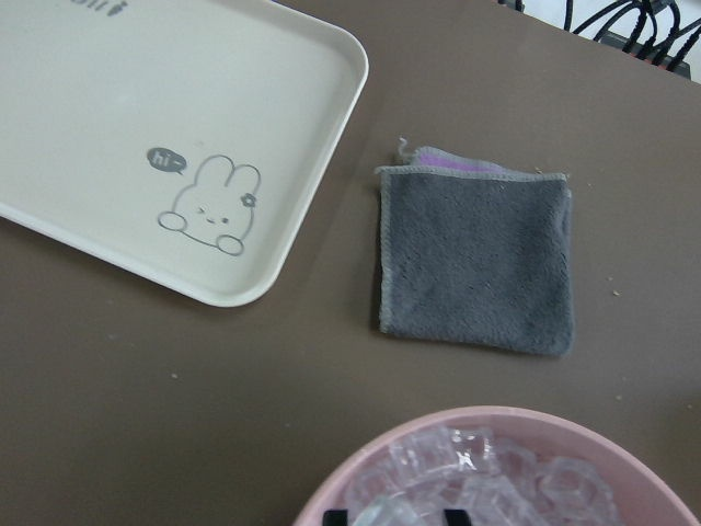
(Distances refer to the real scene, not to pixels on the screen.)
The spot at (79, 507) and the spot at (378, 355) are 19.1 centimetres apart.
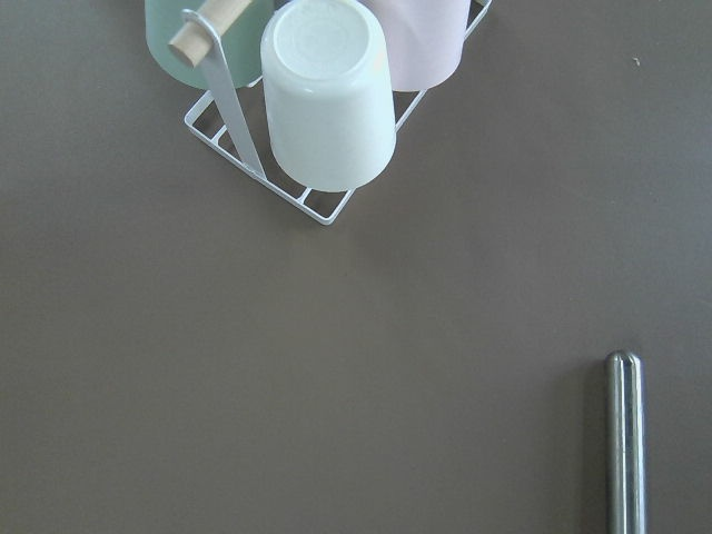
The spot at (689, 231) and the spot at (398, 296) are 23.1 centimetres apart.
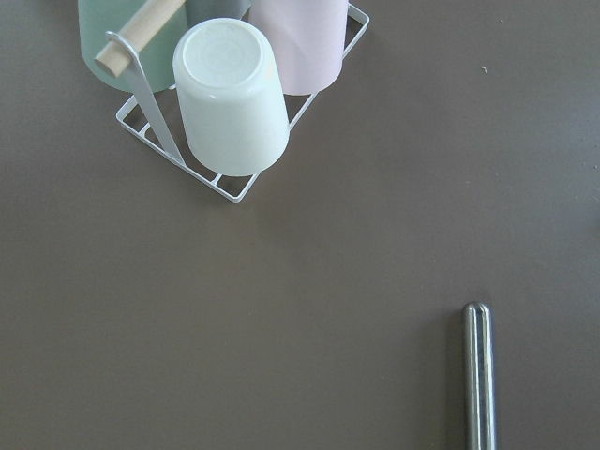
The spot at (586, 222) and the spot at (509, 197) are 8.1 centimetres apart.
